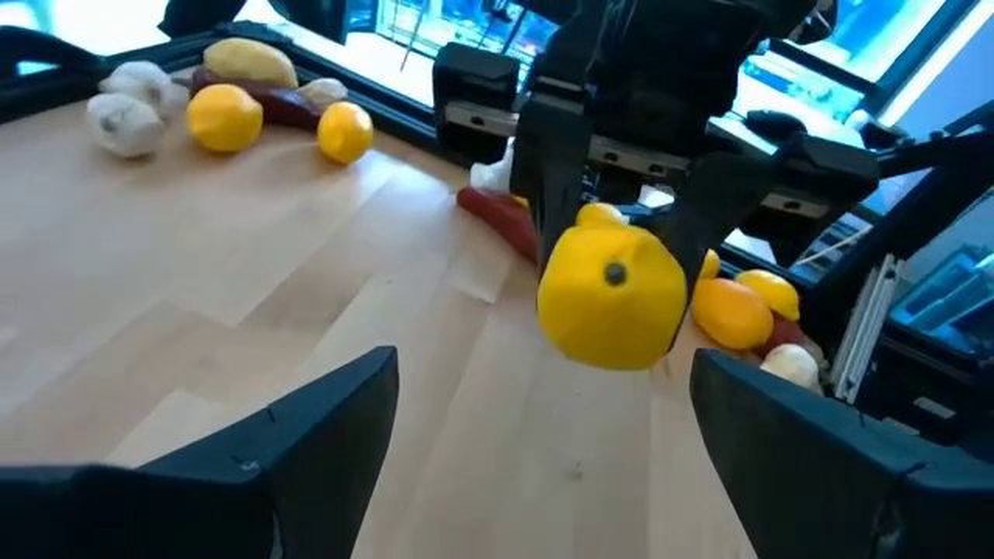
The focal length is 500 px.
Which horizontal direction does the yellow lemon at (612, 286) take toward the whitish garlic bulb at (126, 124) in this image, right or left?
Left
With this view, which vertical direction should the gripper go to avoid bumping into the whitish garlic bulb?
Down
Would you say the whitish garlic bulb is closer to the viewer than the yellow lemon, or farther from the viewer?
Farther
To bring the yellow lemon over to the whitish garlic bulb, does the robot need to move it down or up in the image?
Up
